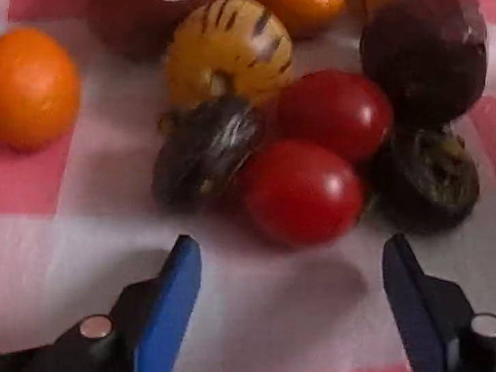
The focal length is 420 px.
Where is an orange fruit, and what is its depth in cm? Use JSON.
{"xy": [26, 84], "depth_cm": 12.3}
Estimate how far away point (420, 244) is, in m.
0.141
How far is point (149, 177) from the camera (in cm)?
14.7
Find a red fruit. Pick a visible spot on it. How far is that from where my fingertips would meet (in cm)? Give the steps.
Where the fingertips would meet: at (293, 251), depth ≈ 13.1 cm
Red fruit: at (335, 109), depth ≈ 13.7 cm
Forward = object depth − fingertip depth = 13.7 − 13.1 = 0.6 cm
Right of the fingertips ≈ 1.4 cm
Down from the fingertips ≈ -4.5 cm
Total distance = √(forward² + right² + down²) = √(0.6² + 1.4² + (-4.5)²) = 4.8 cm
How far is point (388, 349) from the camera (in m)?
0.117
